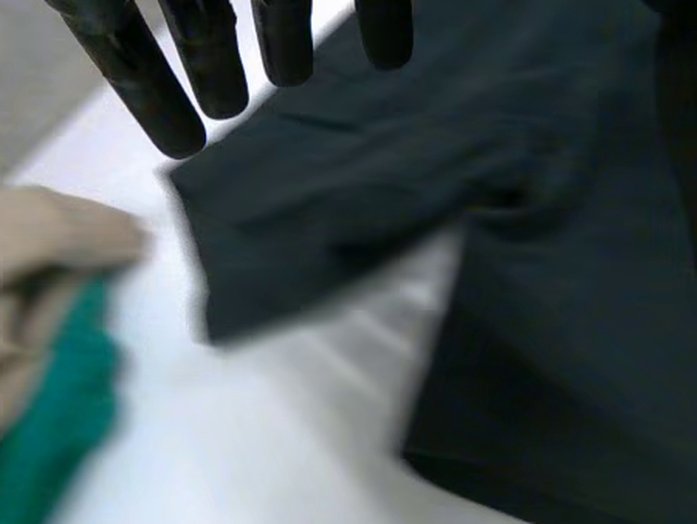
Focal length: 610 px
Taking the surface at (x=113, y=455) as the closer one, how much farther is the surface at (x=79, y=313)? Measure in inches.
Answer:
About 2.2 inches.
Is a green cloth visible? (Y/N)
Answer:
Y.
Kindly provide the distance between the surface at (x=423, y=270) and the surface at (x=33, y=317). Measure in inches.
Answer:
About 9.1 inches.
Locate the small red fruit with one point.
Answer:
I'd need a view that shows the small red fruit, and this one doesn't.
